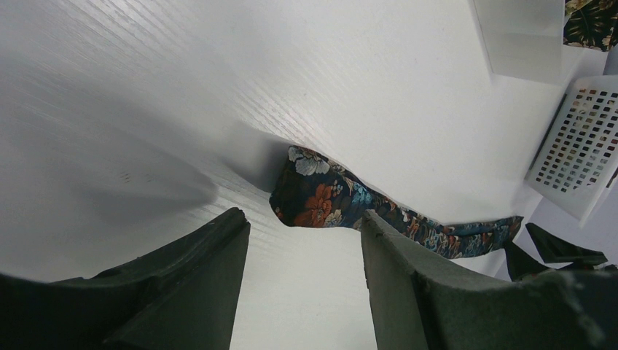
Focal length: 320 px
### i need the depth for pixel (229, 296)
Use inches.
4.6 in.

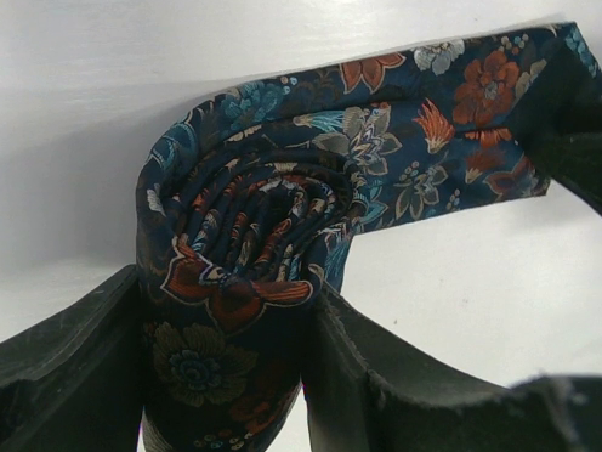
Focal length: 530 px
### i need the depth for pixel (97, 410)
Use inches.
3.5 in.

